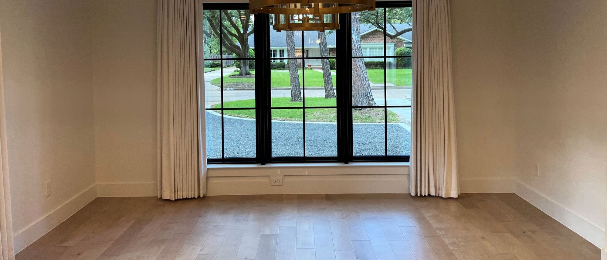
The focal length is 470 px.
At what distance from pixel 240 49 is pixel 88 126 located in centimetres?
196

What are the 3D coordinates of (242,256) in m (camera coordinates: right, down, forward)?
(-0.48, 1.00, 3.72)

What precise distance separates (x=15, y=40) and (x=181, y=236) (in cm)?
218

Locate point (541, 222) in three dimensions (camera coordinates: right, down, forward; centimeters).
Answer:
(227, 88, 449)

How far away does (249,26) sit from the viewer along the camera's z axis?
222 inches

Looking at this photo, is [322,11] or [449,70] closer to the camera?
[322,11]

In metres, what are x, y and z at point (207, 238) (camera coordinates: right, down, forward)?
(-0.85, 0.96, 4.15)

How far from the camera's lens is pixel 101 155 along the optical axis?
5566 mm

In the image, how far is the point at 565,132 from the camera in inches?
175

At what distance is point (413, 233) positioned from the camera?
4227mm

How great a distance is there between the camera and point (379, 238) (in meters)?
4.11

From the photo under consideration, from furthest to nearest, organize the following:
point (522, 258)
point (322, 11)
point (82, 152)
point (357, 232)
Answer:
1. point (82, 152)
2. point (357, 232)
3. point (522, 258)
4. point (322, 11)

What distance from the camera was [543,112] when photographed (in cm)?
485

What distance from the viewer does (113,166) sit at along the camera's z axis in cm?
559

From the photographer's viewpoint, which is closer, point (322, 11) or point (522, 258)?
point (322, 11)

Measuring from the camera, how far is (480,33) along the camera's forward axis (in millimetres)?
5523

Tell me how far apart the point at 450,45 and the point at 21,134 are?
14.6ft

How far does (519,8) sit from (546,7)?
585 mm

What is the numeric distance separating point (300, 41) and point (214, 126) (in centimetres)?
146

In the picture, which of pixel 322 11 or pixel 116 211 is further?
pixel 116 211

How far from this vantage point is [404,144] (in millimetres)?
5797

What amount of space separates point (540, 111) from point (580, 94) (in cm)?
76

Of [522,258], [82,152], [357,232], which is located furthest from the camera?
[82,152]
